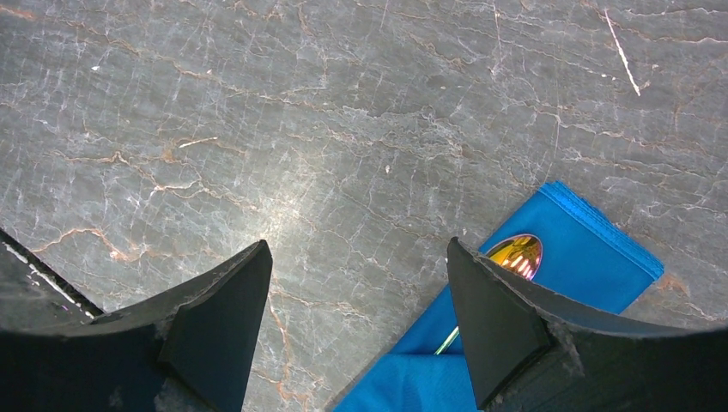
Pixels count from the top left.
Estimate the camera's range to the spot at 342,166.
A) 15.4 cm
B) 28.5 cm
B)
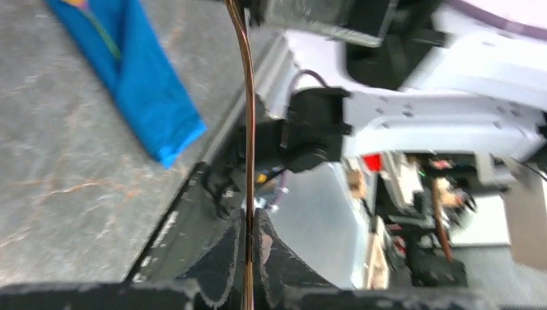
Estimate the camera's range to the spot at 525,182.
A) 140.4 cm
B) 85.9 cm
B)
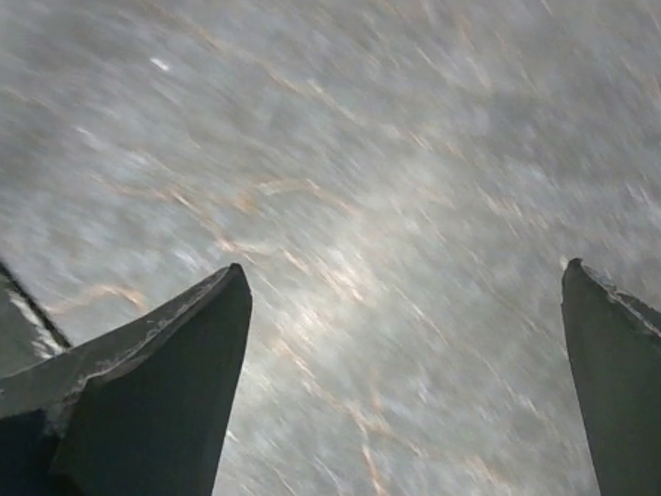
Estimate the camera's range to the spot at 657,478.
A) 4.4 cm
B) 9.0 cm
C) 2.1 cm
B)
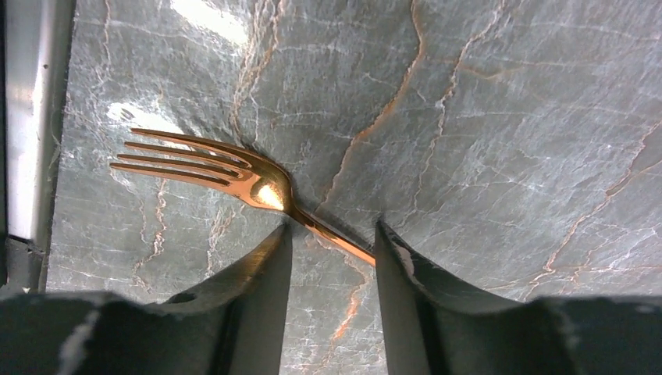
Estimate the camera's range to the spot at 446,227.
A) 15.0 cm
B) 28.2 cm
A)
